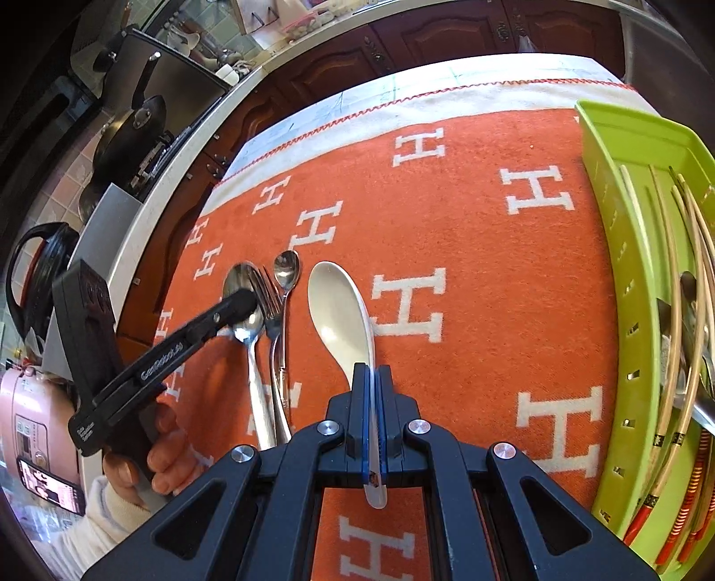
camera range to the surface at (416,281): 0.160 m
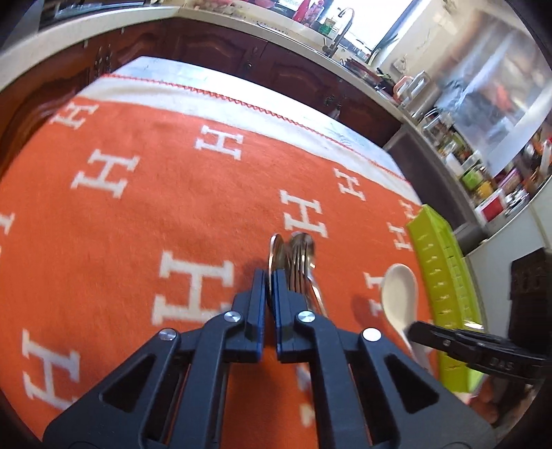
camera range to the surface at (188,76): 0.273 m
